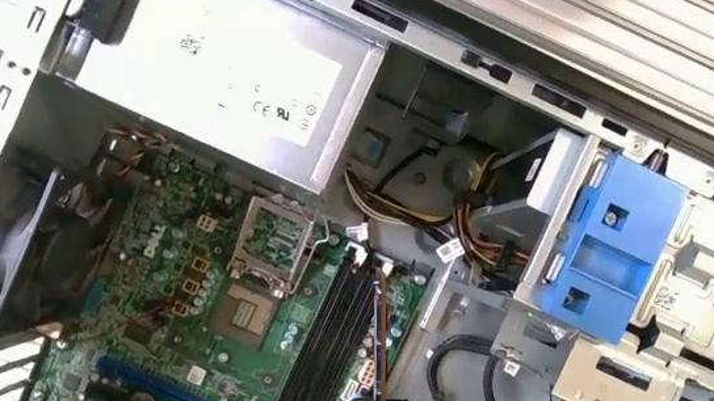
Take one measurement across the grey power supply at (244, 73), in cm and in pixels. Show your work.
Real size ~ 11.4 cm
Endpoints: (132, 20), (350, 123)
Apparent size = sqrt((350 - 132)**2 + (123 - 20)**2) = 241 px
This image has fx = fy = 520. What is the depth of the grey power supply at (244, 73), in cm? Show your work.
Depth = focal length * real size / apparent size = 520 * 11.4 / 241 = 24.6 cm
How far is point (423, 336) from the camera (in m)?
0.41
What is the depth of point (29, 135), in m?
0.25
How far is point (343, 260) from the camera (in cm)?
38.4
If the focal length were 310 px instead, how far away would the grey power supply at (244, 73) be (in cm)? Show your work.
Depth = focal length * real size / apparent size = 310 * 11.4 / 241 = 14.7 cm
